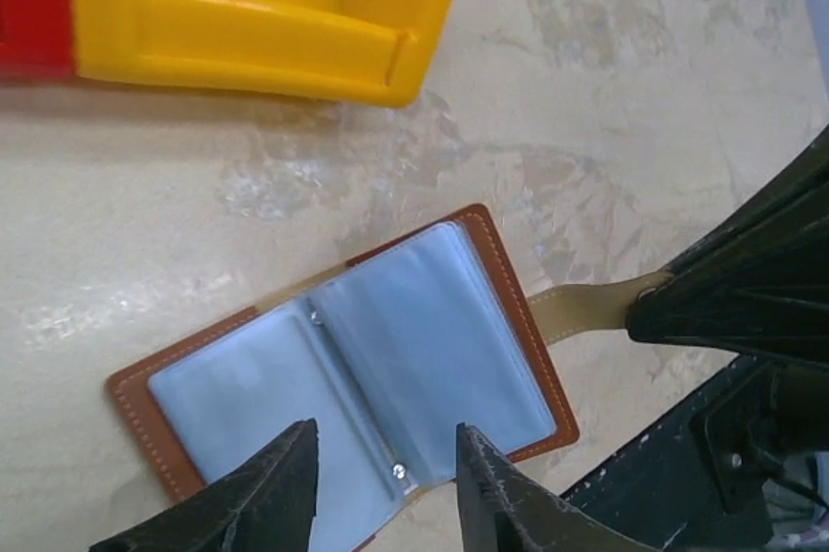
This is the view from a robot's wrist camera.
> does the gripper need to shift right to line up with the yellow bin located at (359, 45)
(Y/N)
N
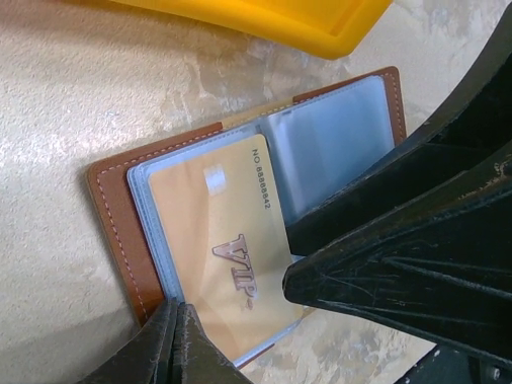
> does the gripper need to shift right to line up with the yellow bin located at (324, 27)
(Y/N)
Y
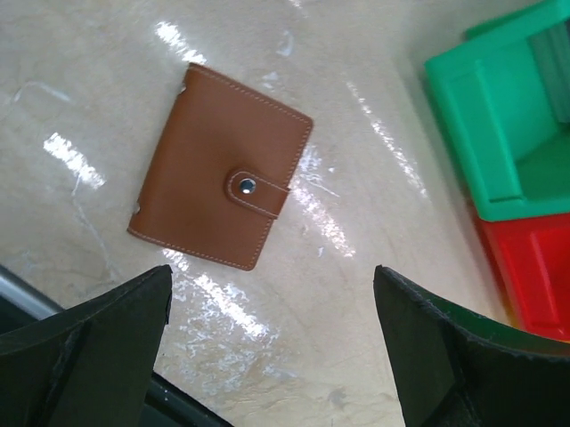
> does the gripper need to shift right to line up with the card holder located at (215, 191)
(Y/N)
N
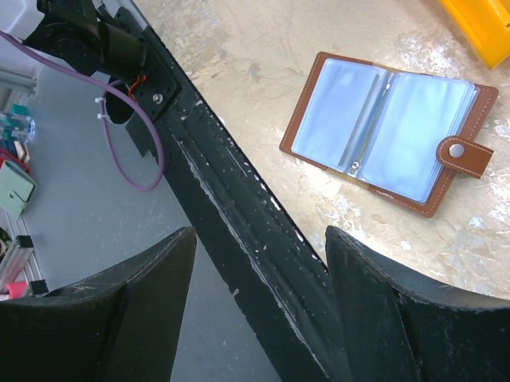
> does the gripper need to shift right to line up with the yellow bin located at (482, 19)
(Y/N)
Y
